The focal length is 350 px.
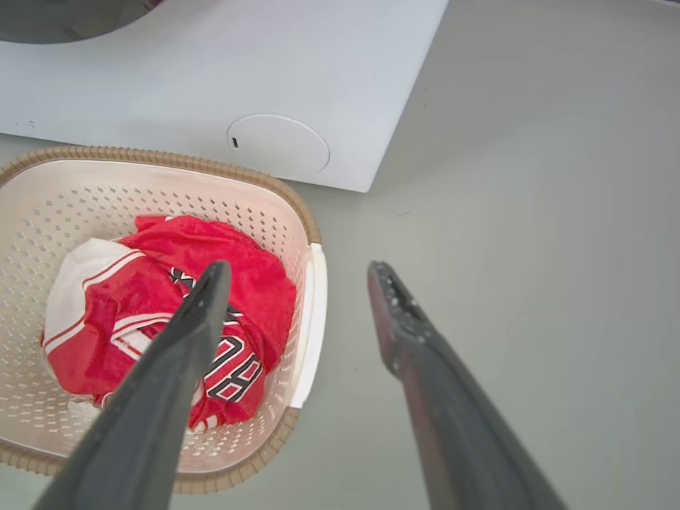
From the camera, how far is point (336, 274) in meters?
0.413

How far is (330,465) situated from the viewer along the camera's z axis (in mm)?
345

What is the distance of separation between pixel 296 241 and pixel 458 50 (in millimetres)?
457

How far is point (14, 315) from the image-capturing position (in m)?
0.292

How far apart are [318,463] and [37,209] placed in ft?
1.218

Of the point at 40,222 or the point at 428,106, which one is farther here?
the point at 428,106

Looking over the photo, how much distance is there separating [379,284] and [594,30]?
2.507 ft

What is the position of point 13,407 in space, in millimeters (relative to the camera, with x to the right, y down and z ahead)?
(-266, 126, 245)

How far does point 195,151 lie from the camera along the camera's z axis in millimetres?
392

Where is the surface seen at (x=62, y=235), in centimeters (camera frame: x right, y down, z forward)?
(-29.2, -2.1, 32.9)

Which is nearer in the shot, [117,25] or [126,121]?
[117,25]

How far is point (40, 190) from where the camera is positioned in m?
0.288

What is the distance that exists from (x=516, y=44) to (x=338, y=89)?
45.1 cm

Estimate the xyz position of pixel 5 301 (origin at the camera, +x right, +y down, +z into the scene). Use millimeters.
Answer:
(-313, 44, 282)

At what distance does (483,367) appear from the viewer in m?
0.392

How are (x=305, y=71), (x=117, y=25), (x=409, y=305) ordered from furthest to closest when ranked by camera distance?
(x=305, y=71) → (x=117, y=25) → (x=409, y=305)

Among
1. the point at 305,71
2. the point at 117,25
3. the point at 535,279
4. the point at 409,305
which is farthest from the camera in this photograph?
the point at 535,279

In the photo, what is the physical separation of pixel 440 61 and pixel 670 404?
1.705 ft

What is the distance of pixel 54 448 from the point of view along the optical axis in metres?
0.217

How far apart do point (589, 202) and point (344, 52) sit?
397mm

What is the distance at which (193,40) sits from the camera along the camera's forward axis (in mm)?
257

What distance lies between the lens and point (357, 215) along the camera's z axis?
442mm

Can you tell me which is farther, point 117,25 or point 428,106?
point 428,106
